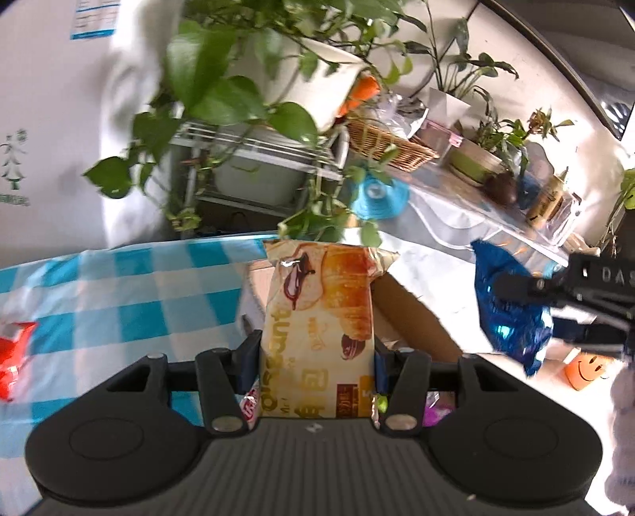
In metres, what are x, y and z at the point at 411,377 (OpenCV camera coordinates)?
(0.029, 0.033, 0.080)

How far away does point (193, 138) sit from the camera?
1.028ft

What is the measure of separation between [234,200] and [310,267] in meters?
0.545

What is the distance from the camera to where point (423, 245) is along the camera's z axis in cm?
54.2

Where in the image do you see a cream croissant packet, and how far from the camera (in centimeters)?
(317, 329), 12.3 centimeters

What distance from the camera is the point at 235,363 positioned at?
10.2cm

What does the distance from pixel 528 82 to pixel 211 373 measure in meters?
1.036

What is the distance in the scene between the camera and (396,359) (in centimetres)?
10.4

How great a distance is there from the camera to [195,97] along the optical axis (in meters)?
0.211

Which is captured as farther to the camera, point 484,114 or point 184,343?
point 484,114

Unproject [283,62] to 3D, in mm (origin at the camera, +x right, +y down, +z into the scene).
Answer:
(-31, -211, 251)

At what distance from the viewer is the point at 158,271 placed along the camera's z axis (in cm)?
35.2

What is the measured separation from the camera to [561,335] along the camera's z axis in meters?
0.160

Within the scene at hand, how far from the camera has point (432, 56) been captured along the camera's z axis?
1.853 feet

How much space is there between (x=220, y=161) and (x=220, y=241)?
16.1cm

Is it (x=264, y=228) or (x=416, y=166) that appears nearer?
(x=416, y=166)

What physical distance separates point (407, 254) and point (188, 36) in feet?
1.660

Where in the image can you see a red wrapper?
(12,357)

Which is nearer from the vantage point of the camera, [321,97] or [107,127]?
[107,127]
